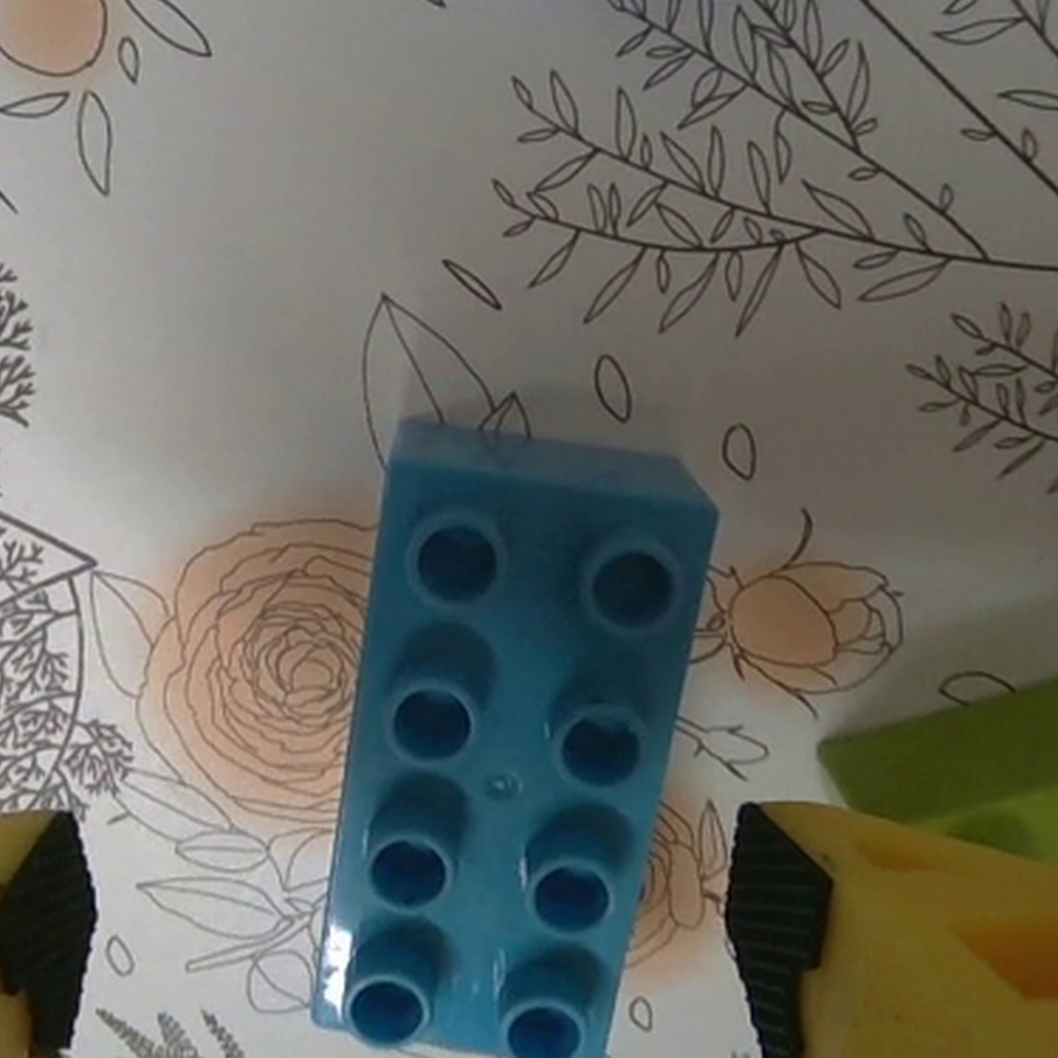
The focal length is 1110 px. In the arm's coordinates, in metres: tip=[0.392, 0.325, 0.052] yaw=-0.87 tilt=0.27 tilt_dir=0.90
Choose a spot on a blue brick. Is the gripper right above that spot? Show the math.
Blue brick: at (517, 737)
Going straight down, the gripper lands at: (417, 778)
Gap right in the image ≈ 0.010 m
Gap up in the image ≈ 0.004 m
Image right, in the arm's axes = (cos(yaw), sin(yaw)) = (cos(-0.87), sin(-0.87)) = (0.645, -0.764)
Image up, in the arm's axes = (-sin(yaw), cos(yaw)) = (0.764, 0.645)
Move = gap right * image right + gap up * image up = 0.010 * (0.645, -0.764) + 0.004 * (0.764, 0.645) = (0.010, -0.005) m
New position = tip + move = (0.392, 0.325) + (0.010, -0.005) = (0.402, 0.320) m
Distance to move = sqrt(0.010^2 + (-0.005)^2) = 0.011 m
Lined up (within 0.02 m)? 0.011 < 0.02, so yes
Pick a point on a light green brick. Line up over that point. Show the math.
Light green brick: at (1025, 782)
Going straight down, the gripper lands at: (417, 778)
Gap right in the image ≈ 0.061 m
Gap up in the image ≈ -0.003 m
Image right, in the arm's axes = (cos(yaw), sin(yaw)) = (cos(-0.87), sin(-0.87)) = (0.645, -0.764)
Image up, in the arm's axes = (-sin(yaw), cos(yaw)) = (0.764, 0.645)
Move = gap right * image right + gap up * image up = 0.061 * (0.645, -0.764) + (-0.003) * (0.764, 0.645) = (0.037, -0.049) m
New position = tip + move = (0.392, 0.325) + (0.037, -0.049) = (0.429, 0.276) m
Distance to move = sqrt(0.037^2 + (-0.049)^2) = 0.061 m
Lined up before the move (within 0.02 m)? 0.061 >= 0.02, so no
